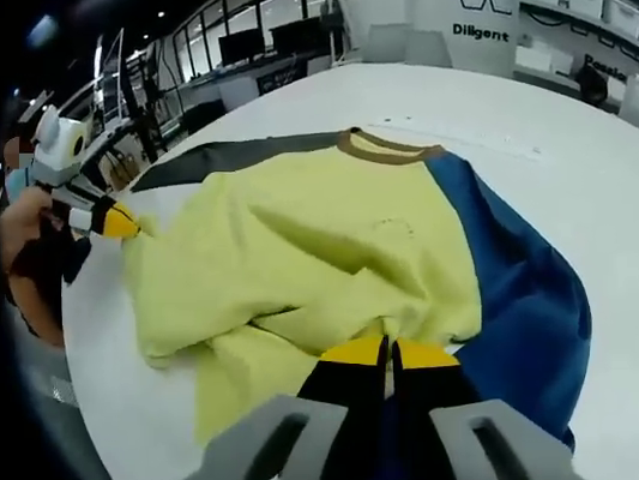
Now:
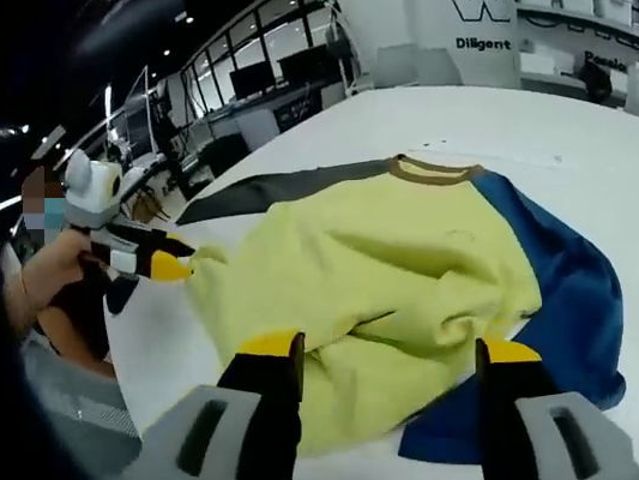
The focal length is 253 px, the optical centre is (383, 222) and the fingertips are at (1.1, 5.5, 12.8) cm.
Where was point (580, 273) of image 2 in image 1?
[541, 293]
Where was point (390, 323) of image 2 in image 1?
[291, 320]
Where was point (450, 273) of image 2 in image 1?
[367, 268]
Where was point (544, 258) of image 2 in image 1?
[497, 265]
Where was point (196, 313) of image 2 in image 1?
[126, 285]
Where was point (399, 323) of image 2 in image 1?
[302, 322]
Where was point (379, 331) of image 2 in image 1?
[278, 328]
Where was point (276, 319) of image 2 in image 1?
[184, 300]
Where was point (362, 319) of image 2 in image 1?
[261, 312]
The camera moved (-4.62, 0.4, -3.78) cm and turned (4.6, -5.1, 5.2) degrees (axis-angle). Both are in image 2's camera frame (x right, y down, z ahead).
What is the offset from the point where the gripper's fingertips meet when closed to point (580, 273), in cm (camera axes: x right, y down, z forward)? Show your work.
Match in image 1: (541, 293)
Lens distortion: too large to triangulate
Estimated depth ~ 16.0 cm
Right of the camera ~ 16.3 cm
Down from the camera ~ 4.2 cm
From the fingertips = (right, down, depth) - fingertips = (16.3, 4.2, 16.0) - (1.1, 5.5, 12.8) = (15.2, -1.3, 3.2) cm
Between the fingers? no
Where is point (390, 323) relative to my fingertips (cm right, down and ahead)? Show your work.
Match in image 1: (291, 320)
Lens distortion: too large to triangulate
Estimated depth ~ 15.9 cm
Right of the camera ~ 0.4 cm
Down from the camera ~ 6.7 cm
From the fingertips = (right, down, depth) - fingertips = (0.4, 6.7, 15.9) - (1.1, 5.5, 12.8) = (-0.7, 1.2, 3.1) cm
Between the fingers? no
